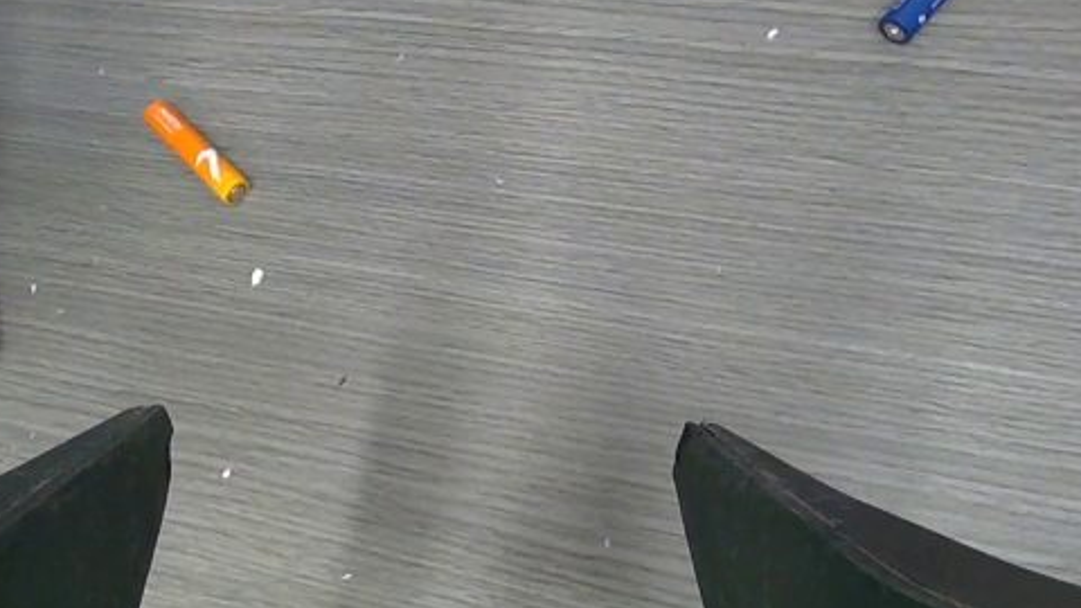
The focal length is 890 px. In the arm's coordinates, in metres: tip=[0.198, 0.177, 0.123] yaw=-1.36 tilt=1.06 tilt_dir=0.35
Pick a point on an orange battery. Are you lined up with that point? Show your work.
Orange battery: at (165, 118)
Where the gripper would land, going straight down: (514, 457)
Offset right in the image ≈ -0.112 m
Offset up in the image ≈ 0.108 m
Image right, in the arm's axes = (cos(yaw), sin(yaw)) = (cos(-1.36), sin(-1.36)) = (0.209, -0.978)
Image up, in the arm's axes = (-sin(yaw), cos(yaw)) = (0.978, 0.209)
Move = offset right · image right + offset up · image up = -0.112 · (0.209, -0.978) + 0.108 · (0.978, 0.209) = (0.082, 0.132) m
New position = tip + move = (0.198, 0.177) + (0.082, 0.132) = (0.280, 0.309) m
Length of the move = √(0.082² + 0.132²) = 0.155 m
Lined up (within 0.02 m)? 0.155 ≥ 0.02, so no
